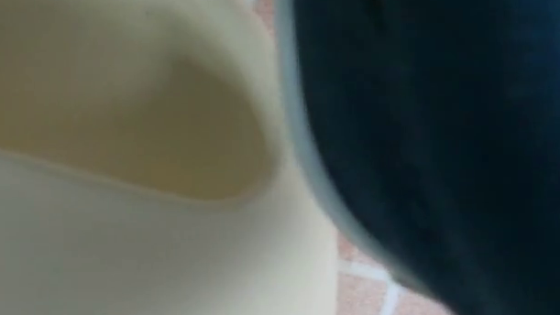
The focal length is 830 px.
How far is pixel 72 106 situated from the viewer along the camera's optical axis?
16.6cm

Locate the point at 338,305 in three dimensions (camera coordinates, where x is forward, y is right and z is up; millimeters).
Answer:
(192, 14, -34)

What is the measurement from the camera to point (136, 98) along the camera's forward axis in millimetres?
167

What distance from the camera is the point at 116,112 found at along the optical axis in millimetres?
167

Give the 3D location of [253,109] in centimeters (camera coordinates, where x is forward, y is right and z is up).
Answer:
(16.3, -0.5, 0.9)

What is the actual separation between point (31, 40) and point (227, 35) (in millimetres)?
37

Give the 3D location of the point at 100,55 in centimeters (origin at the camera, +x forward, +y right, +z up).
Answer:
(16.6, -3.5, 2.0)

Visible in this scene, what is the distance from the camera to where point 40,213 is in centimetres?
13.2

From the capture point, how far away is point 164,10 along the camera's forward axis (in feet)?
0.536

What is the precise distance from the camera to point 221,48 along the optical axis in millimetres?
163

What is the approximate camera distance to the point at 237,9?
0.163 metres

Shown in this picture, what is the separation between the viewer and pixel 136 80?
167 mm

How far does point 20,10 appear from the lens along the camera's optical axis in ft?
0.535
